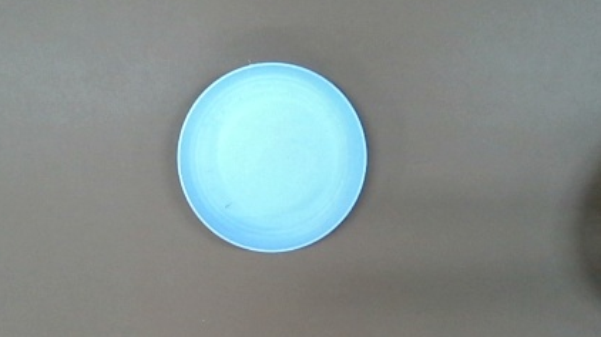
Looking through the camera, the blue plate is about 59.6 cm away.
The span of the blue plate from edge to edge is 19.8 cm.
